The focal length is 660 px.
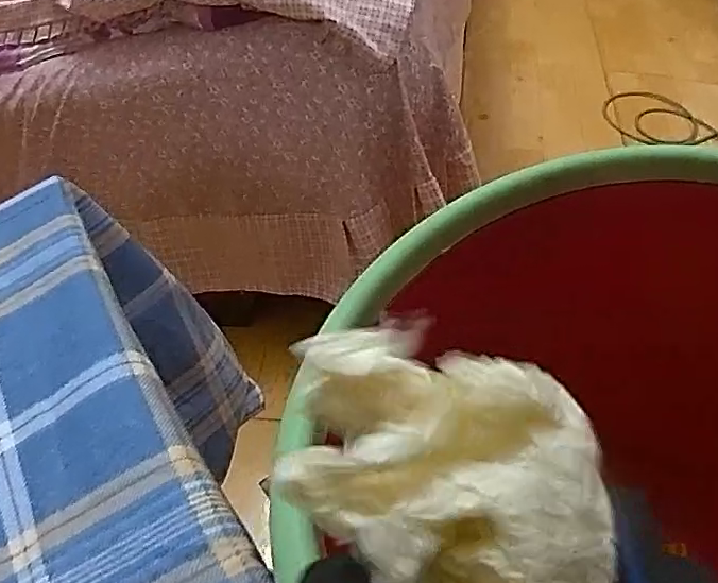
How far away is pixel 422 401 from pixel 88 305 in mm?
191

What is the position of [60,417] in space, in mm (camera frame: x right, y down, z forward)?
(-109, 41, 213)

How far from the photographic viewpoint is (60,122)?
700mm

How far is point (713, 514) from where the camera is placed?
31.1 cm

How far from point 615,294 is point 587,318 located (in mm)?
15

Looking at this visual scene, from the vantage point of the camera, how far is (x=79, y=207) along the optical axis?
0.344m

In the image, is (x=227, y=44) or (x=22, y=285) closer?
(x=22, y=285)

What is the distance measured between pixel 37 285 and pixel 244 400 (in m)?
0.251

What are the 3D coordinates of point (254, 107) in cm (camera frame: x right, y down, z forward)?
(-11.5, -19.0, 66.3)

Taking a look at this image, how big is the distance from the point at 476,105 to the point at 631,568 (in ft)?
4.429

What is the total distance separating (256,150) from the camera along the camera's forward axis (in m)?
0.692

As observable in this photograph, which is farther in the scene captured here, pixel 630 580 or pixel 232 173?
pixel 232 173

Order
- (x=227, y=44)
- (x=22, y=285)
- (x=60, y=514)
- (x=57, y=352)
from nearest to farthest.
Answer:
(x=60, y=514) < (x=57, y=352) < (x=22, y=285) < (x=227, y=44)

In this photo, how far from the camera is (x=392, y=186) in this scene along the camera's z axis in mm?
703

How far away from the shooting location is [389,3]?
2.011 ft

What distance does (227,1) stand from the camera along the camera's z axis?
609 millimetres

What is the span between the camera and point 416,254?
20.9 centimetres

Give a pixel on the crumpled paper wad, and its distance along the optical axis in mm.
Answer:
(462, 497), 92 mm
